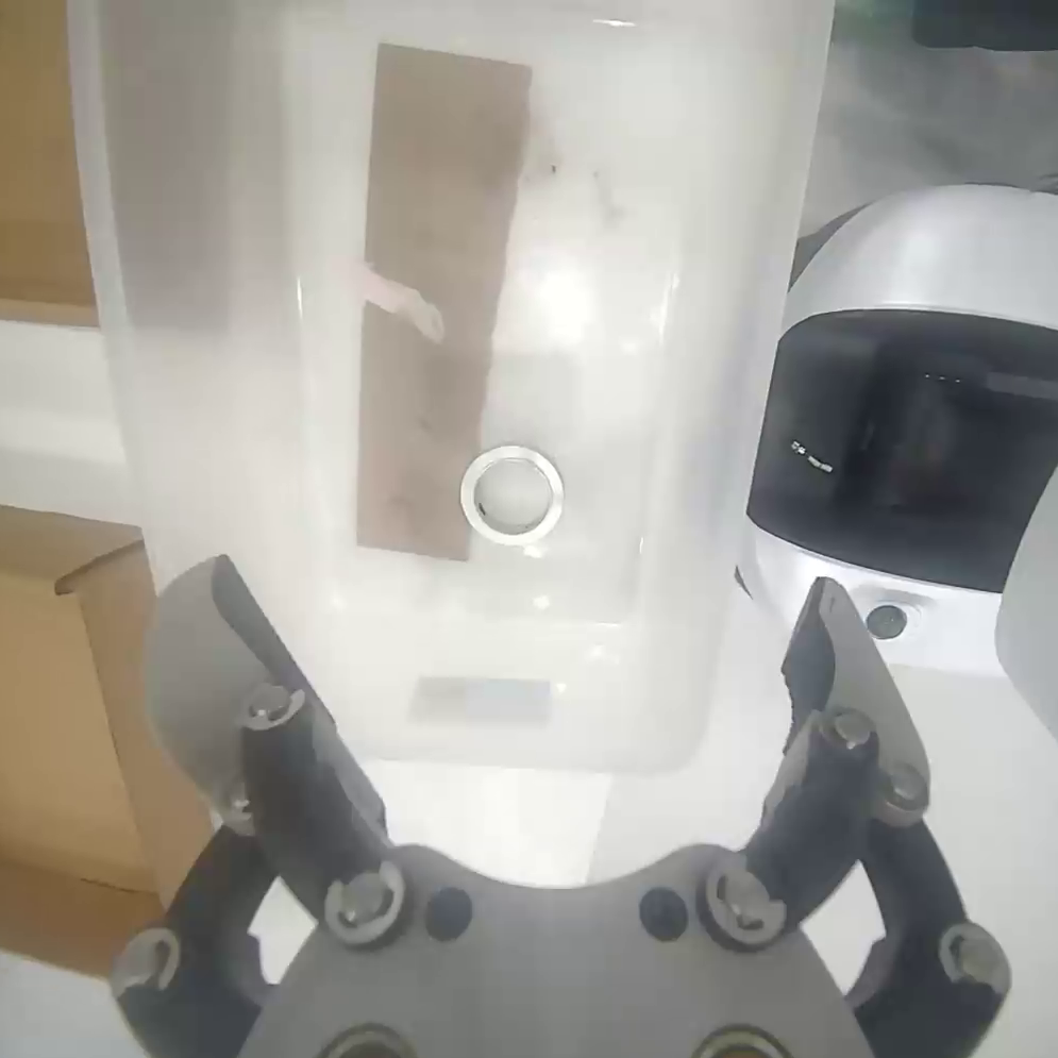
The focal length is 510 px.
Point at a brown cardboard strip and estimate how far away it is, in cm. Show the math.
Position in the image: (443, 213)
Edge pixels: (420, 555), (455, 56)
Apparent span = √((455 − 420)² + (555 − 56)²) = 500 px
True span ≈ 22.0 cm
Distance = focal length × true span ÷ apparent span = 510 × 22.0 ÷ 500 = 22.4 cm
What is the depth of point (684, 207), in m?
0.214
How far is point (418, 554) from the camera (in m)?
0.273
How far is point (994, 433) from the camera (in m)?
0.613
